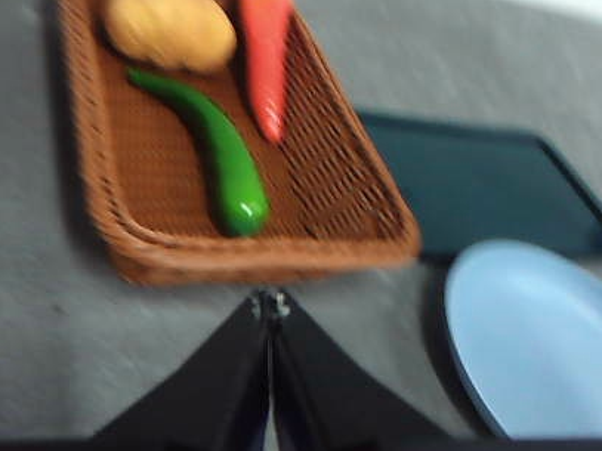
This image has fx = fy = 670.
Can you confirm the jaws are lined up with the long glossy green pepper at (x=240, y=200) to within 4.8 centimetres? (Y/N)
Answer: N
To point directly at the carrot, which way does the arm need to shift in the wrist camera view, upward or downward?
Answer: up
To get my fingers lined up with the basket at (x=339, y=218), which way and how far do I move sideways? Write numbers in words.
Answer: four centimetres to the right
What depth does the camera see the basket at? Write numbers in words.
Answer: forty-three centimetres
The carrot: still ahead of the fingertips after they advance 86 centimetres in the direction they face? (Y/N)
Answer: N
